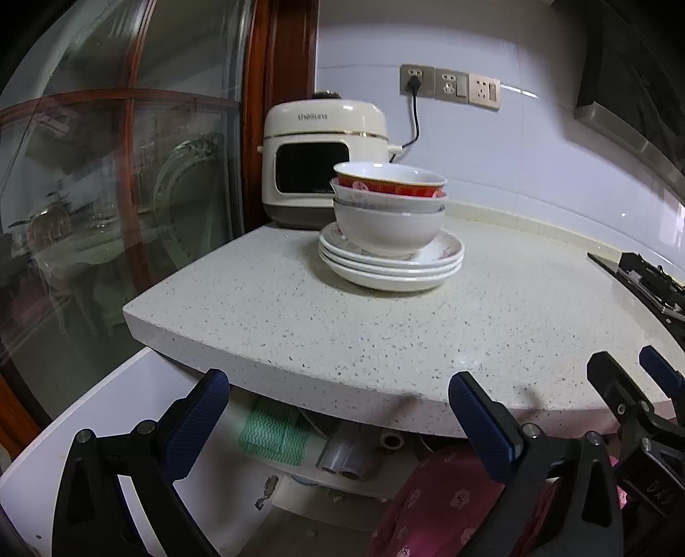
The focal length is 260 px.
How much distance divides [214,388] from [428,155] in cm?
64.9

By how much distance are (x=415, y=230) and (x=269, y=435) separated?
39.6 centimetres

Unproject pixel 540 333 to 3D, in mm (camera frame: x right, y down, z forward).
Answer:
(176, 34, 178)

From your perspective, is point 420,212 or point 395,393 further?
point 420,212

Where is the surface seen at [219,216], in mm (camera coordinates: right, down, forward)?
(-285, -189, 573)

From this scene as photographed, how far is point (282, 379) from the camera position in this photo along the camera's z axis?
155mm

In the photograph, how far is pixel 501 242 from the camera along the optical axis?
42.4 centimetres

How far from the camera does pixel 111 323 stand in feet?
0.957

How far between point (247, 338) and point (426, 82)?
670 millimetres

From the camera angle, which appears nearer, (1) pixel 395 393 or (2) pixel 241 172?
(1) pixel 395 393

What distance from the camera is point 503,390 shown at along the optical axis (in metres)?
0.130

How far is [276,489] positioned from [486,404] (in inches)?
25.78

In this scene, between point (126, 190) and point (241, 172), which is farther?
point (241, 172)

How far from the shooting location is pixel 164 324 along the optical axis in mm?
182

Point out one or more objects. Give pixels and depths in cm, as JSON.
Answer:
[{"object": "green patterned cloth", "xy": [274, 434], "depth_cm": 39.6}, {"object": "pale patterned bowl", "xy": [385, 200], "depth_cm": 19.1}, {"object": "cream rice cooker", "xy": [319, 165], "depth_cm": 33.9}, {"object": "white bowl", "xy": [388, 229], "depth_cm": 20.7}, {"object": "wall socket", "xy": [413, 79], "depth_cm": 45.1}, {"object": "speckled stone desk", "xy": [492, 308], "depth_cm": 21.4}]

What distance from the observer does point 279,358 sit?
0.518 ft

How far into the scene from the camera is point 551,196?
484mm

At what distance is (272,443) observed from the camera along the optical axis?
1.288 ft
